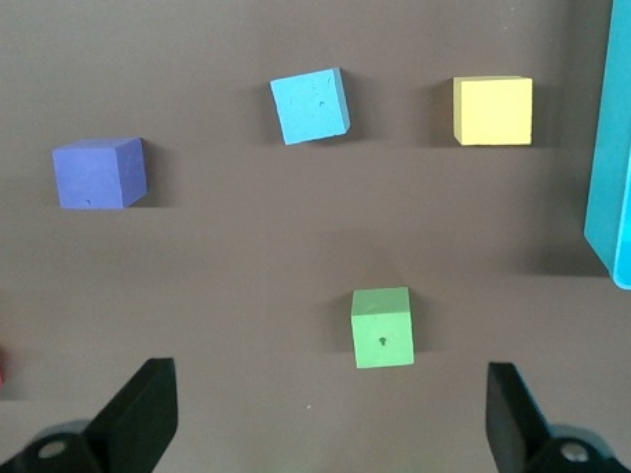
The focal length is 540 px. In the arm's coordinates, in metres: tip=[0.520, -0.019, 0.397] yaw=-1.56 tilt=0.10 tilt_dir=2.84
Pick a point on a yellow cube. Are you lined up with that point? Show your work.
Yellow cube: pixel (492, 105)
Going straight down, the gripper lands at: (368, 156)
Offset right in the picture ≈ 0.115 m
Offset up in the picture ≈ 0.056 m
Picture right, in the arm's axes = (cos(yaw), sin(yaw)) = (cos(-1.56), sin(-1.56)) = (0.011, -1.000)
Picture up, in the arm's axes = (-sin(yaw), cos(yaw)) = (1.000, 0.011)
Move = offset right * picture right + offset up * picture up = 0.115 * (0.011, -1.000) + 0.056 * (1.000, 0.011) = (0.057, -0.114) m
New position = tip + move = (0.520, -0.019) + (0.057, -0.114) = (0.577, -0.133) m
Length of the move = sqrt(0.057^2 + (-0.114)^2) = 0.127 m
Lined up (within 0.02 m)? 0.127 >= 0.02, so no
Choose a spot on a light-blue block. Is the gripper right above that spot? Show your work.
Light-blue block: pixel (310, 101)
Going straight down, the gripper lands at: (368, 156)
Offset right in the picture ≈ -0.050 m
Offset up in the picture ≈ 0.062 m
Picture right, in the arm's axes = (cos(yaw), sin(yaw)) = (cos(-1.56), sin(-1.56)) = (0.011, -1.000)
Picture up, in the arm's axes = (-sin(yaw), cos(yaw)) = (1.000, 0.011)
Move = offset right * picture right + offset up * picture up = -0.050 * (0.011, -1.000) + 0.062 * (1.000, 0.011) = (0.061, 0.051) m
New position = tip + move = (0.520, -0.019) + (0.061, 0.051) = (0.581, 0.032) m
Length of the move = sqrt(0.061^2 + 0.051^2) = 0.080 m
Lined up (within 0.02 m)? 0.080 >= 0.02, so no
